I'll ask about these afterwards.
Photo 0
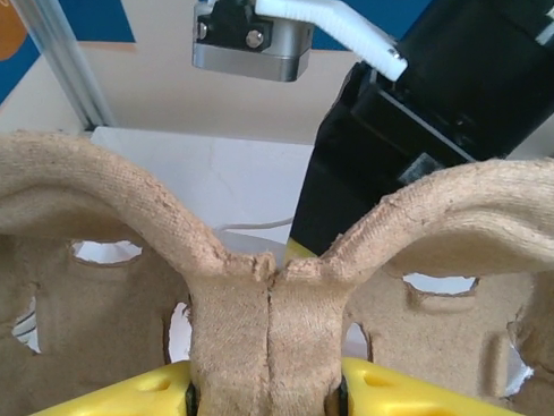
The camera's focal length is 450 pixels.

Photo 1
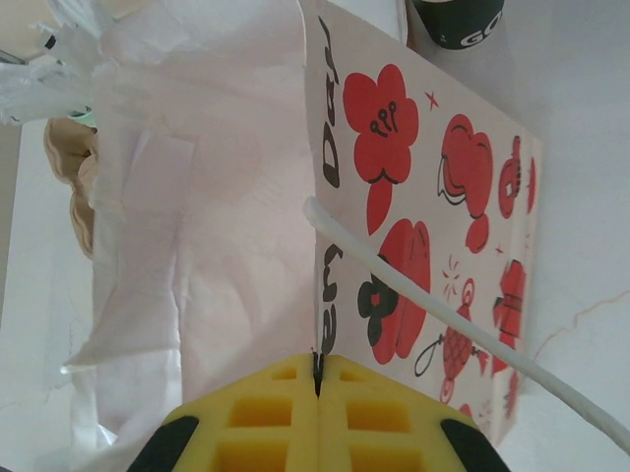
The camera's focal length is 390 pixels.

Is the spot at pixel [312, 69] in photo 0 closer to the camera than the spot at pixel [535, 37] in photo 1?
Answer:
nope
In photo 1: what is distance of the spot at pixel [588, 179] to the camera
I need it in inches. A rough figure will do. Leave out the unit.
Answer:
12
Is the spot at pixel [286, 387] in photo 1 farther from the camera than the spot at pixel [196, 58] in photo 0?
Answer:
nope
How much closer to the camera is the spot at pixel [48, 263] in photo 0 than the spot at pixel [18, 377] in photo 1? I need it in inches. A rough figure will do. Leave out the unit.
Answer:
20
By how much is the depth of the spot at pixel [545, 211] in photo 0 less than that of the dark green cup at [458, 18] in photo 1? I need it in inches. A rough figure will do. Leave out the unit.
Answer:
9
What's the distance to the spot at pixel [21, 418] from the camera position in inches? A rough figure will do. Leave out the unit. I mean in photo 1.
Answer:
24
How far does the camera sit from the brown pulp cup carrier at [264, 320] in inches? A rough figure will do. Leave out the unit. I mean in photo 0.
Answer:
3
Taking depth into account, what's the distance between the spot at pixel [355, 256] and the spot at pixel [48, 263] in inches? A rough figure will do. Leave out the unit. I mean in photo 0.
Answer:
3
